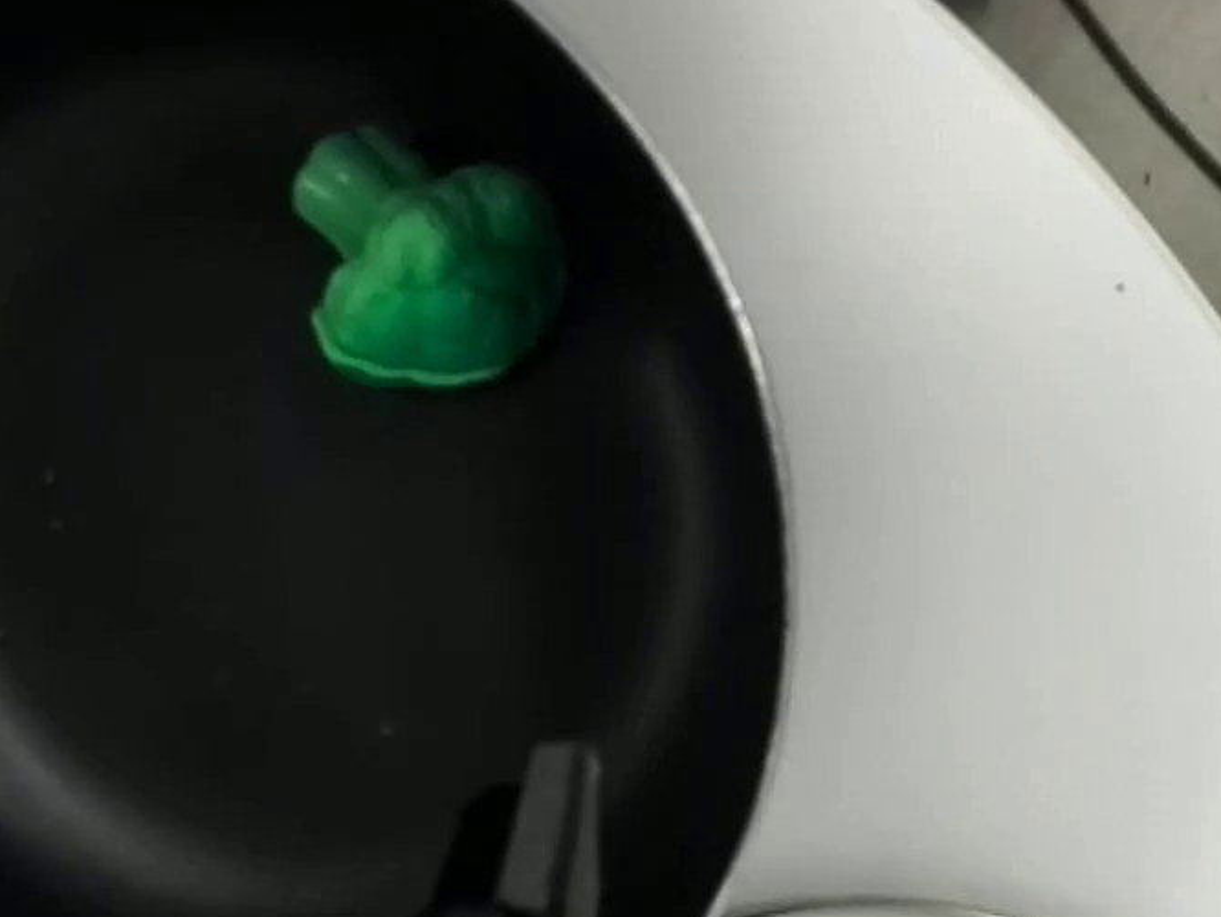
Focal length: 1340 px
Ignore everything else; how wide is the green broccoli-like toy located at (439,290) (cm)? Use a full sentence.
From the image, the width of the green broccoli-like toy located at (439,290) is estimated at 4.7 centimeters.
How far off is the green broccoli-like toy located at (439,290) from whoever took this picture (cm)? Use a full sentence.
Looking through the camera, the green broccoli-like toy located at (439,290) is about 27.3 centimeters away.
